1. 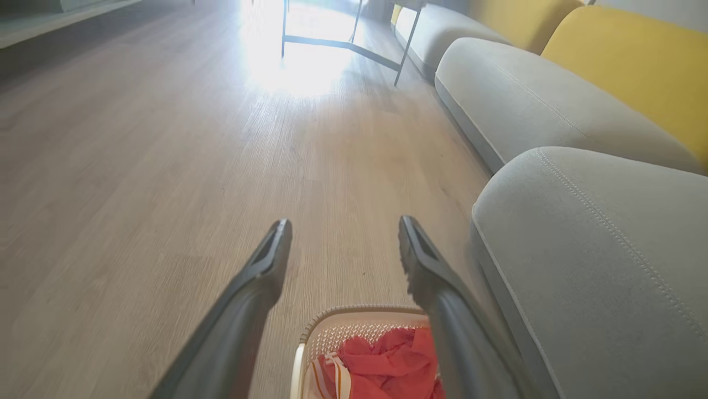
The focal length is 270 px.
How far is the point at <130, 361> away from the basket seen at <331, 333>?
33.7 cm

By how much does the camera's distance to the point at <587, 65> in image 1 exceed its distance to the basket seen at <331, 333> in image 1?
83.2 cm

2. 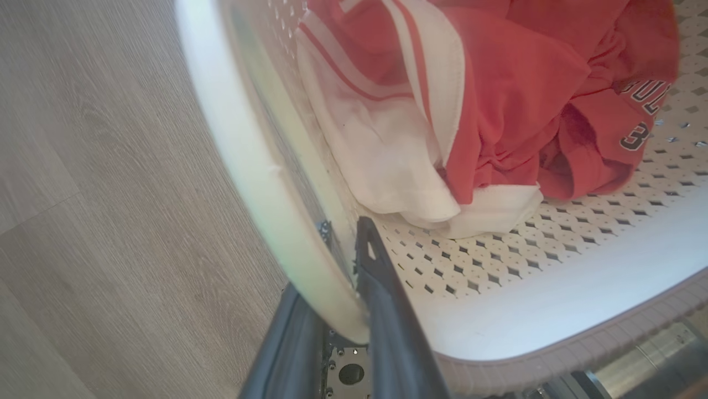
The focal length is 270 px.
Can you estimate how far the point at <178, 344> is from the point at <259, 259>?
19.5 cm

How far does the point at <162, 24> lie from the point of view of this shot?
34.1 cm

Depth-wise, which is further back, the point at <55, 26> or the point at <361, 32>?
the point at <55, 26>

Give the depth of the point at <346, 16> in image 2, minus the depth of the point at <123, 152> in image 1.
-64.5 cm

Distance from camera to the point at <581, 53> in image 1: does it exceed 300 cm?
no

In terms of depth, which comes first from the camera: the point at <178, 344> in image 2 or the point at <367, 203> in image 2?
the point at <367, 203> in image 2

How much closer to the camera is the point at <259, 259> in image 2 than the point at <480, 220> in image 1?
25.6 cm

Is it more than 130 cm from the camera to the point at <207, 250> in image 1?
no

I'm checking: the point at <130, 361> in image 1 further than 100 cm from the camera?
no

